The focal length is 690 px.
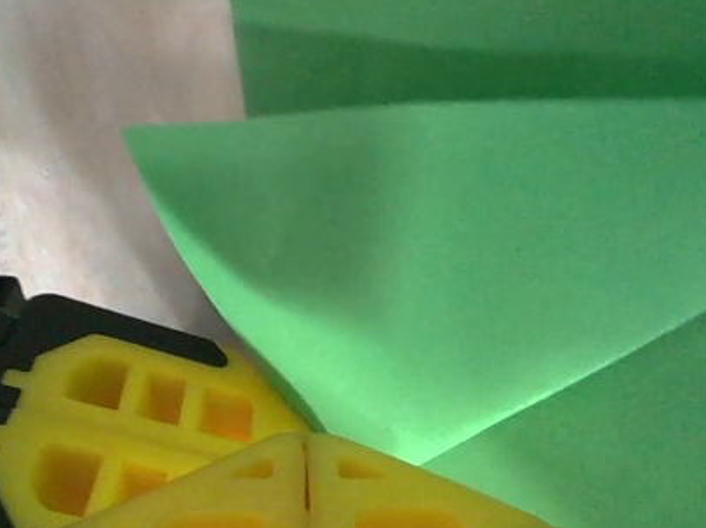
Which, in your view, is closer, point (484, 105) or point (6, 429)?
point (484, 105)

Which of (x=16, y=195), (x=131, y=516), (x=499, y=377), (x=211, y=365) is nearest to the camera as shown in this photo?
(x=131, y=516)

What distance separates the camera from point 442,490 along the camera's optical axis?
0.251 ft

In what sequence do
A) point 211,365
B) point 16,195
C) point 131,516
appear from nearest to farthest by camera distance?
point 131,516 < point 211,365 < point 16,195

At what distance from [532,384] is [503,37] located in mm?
43

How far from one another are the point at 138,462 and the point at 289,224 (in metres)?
0.046

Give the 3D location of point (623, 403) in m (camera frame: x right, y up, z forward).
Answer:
(0.031, -0.016, 0.083)

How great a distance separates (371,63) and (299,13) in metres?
0.016

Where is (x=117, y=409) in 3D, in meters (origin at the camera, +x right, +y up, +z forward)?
(-0.040, -0.025, 0.116)

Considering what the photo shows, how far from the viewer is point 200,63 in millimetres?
124

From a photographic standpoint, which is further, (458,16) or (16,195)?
(16,195)

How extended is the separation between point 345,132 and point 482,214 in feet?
0.079

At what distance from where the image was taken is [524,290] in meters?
0.086

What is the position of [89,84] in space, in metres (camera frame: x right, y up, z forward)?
(-0.066, 0.045, 0.164)

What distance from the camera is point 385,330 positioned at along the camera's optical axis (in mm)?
107

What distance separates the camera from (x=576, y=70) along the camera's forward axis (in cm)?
7.3

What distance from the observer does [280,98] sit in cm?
11.1

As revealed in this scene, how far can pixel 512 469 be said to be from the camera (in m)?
0.100

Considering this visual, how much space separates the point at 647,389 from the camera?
80mm

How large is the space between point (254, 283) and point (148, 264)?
5.5 cm

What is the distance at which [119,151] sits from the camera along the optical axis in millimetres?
163

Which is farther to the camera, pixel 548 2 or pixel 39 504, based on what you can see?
pixel 39 504
